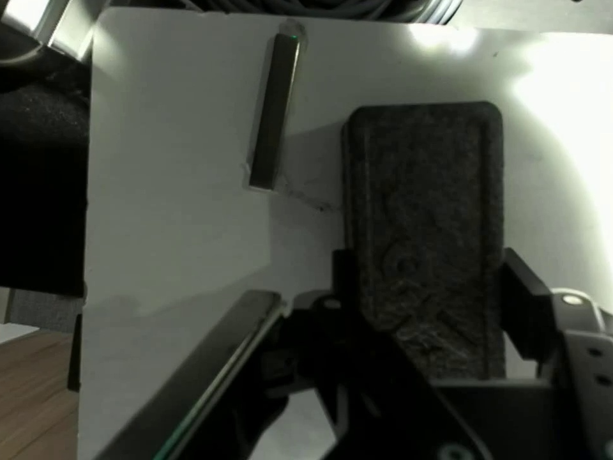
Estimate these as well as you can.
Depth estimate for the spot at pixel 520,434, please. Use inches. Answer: ~3.2 inches
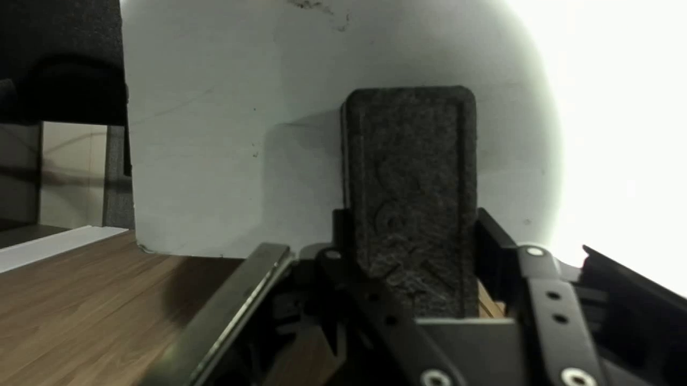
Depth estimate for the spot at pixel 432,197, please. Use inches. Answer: ~6.1 inches
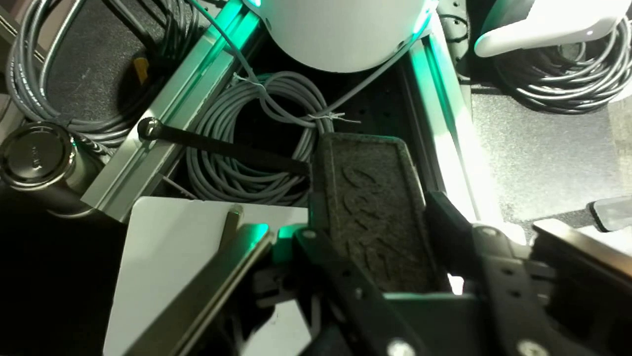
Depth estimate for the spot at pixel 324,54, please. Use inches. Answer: ~11.5 inches
